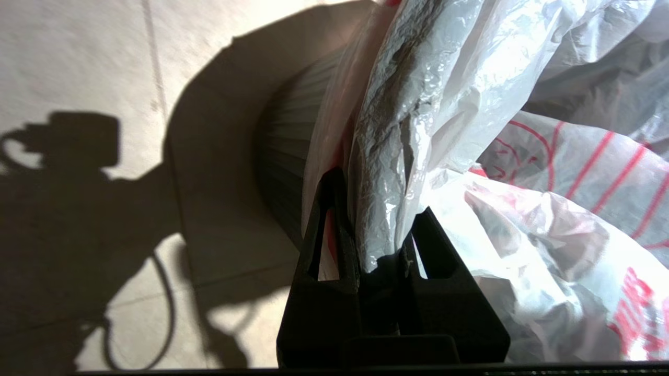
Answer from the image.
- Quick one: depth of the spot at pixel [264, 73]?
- I'd estimate 39.2 cm.
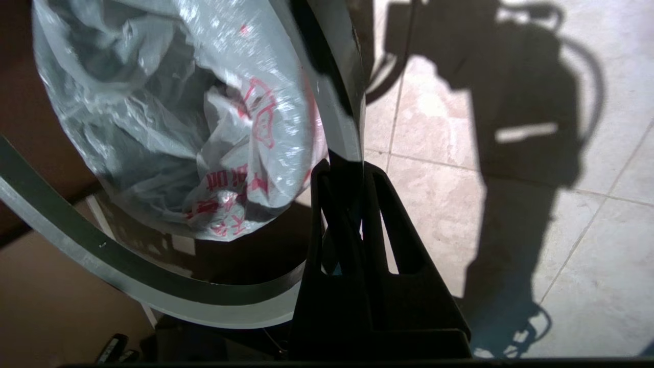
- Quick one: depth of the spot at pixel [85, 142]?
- I'd estimate 29.7 cm.
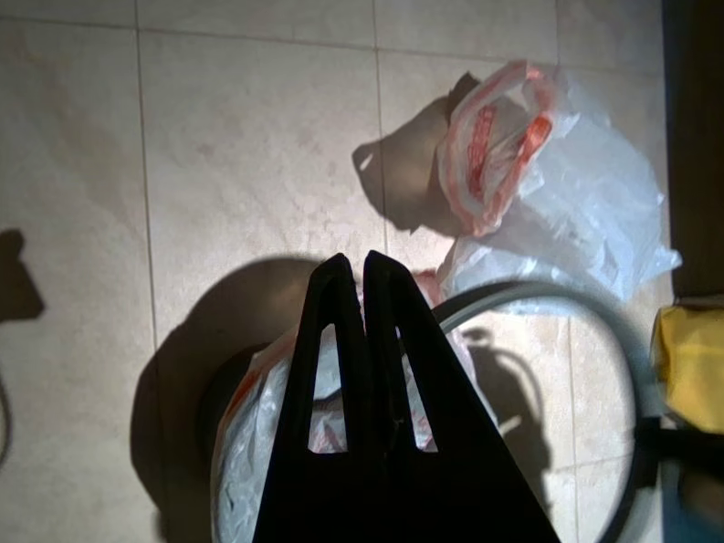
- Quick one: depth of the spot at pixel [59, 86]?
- I'd estimate 66.0 cm.
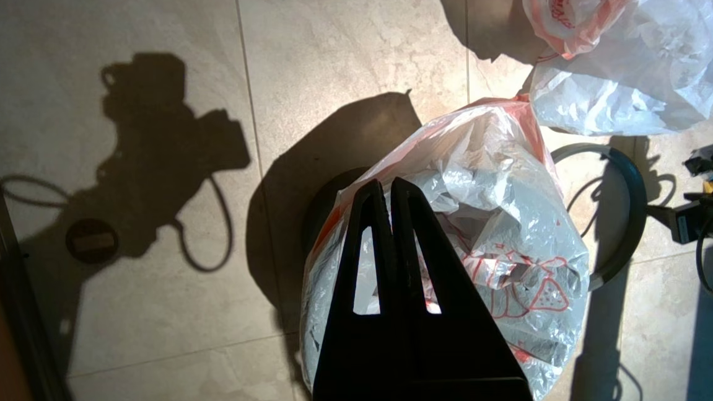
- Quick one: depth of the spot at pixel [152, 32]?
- I'd estimate 49.5 cm.
